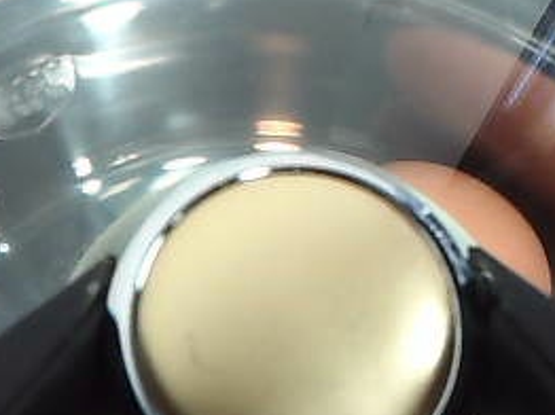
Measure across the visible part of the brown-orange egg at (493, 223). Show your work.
Real size ≈ 4.0 cm
Edges: (420, 161), (549, 270)
Apparent size = √((549 - 420)² + (270 - 161)²) = 169 px
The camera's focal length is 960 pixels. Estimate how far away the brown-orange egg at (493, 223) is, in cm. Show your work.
Distance = focal length · real size / apparent size = 960 · 4.0 / 169 = 22.7 cm
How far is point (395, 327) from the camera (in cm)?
10.6
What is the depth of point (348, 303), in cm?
10.7
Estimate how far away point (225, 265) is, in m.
0.110
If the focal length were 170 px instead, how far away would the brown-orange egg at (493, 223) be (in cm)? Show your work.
Distance = focal length · real size / apparent size = 170 · 4.0 / 169 = 4.0 cm
